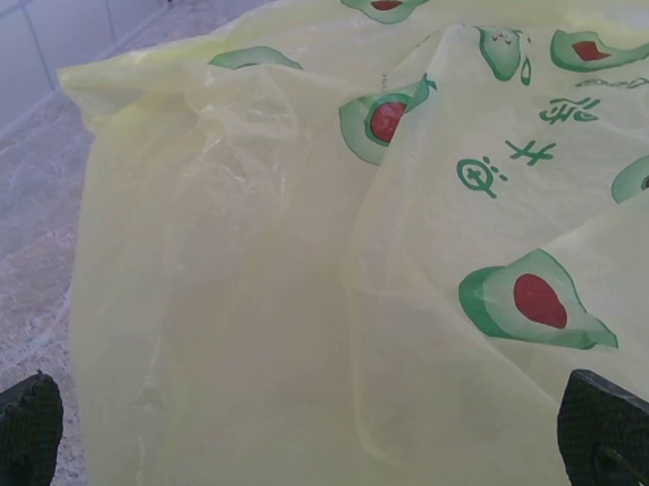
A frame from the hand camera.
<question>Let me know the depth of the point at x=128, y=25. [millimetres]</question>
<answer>Approx. 427 mm.</answer>
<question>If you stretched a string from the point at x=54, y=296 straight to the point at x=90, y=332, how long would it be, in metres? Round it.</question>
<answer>Approx. 0.03 m.</answer>
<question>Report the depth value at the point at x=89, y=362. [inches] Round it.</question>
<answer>Approx. 6 in.</answer>
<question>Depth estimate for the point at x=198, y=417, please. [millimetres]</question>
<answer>Approx. 146 mm.</answer>
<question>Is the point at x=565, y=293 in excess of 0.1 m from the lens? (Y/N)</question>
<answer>Y.</answer>
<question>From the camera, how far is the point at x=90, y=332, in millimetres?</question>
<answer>Approx. 166 mm.</answer>
